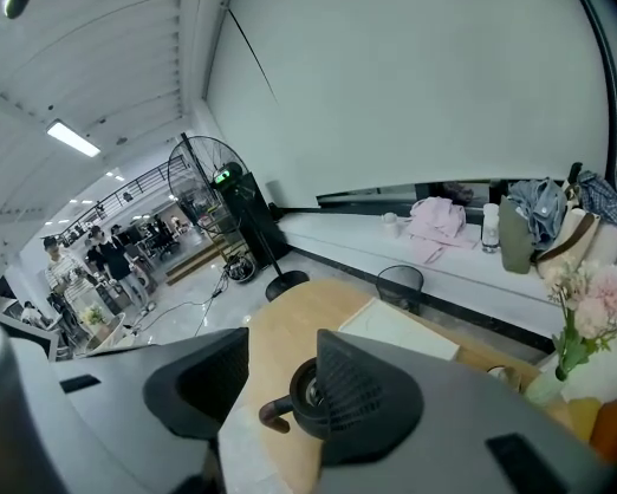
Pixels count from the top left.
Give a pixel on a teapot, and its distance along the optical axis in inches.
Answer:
(306, 396), 7.4 in
